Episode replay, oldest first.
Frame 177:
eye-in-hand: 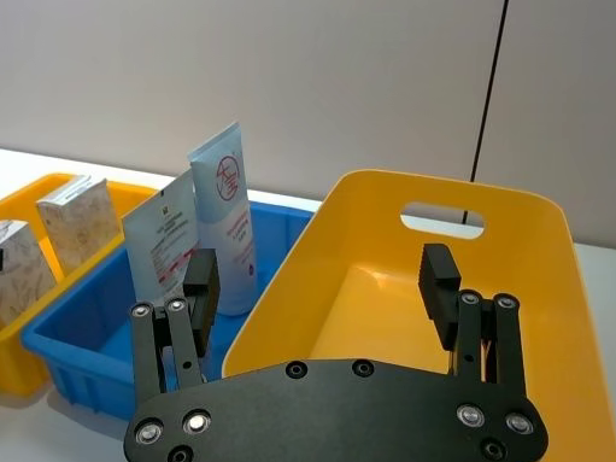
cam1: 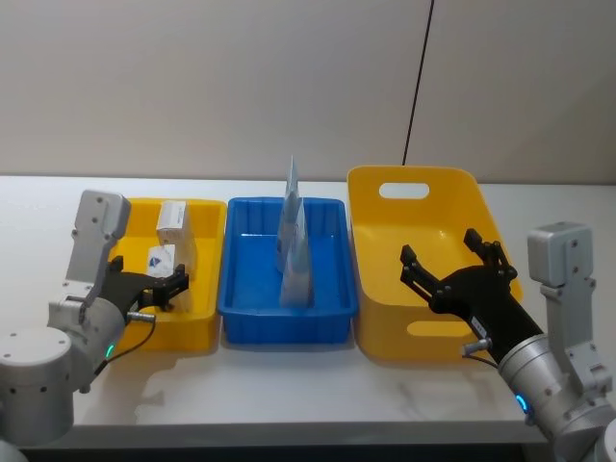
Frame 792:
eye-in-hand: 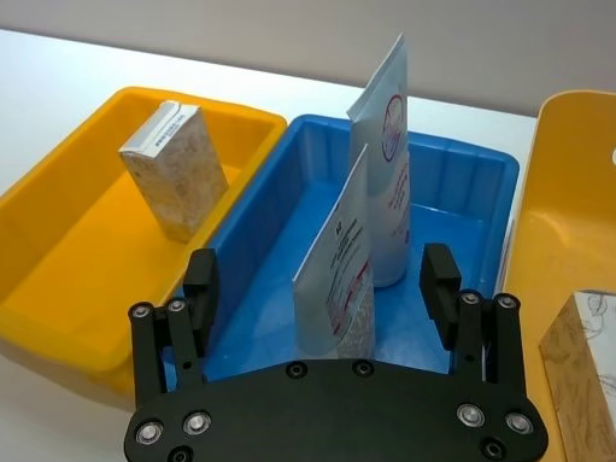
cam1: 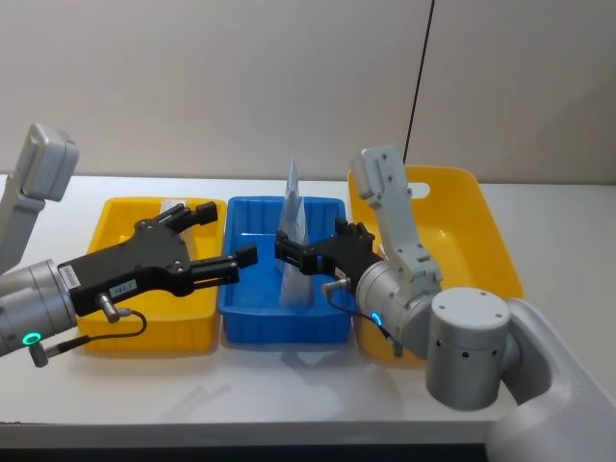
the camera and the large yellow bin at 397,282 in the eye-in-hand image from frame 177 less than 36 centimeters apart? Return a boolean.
false

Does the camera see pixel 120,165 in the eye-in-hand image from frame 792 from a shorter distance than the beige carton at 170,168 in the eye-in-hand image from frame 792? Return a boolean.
false

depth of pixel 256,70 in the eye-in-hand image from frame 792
58.1 centimeters

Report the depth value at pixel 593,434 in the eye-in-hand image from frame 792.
25.2 centimeters

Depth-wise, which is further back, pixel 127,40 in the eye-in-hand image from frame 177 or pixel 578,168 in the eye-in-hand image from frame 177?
pixel 127,40 in the eye-in-hand image from frame 177

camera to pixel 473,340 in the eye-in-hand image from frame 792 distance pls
14.7 centimeters

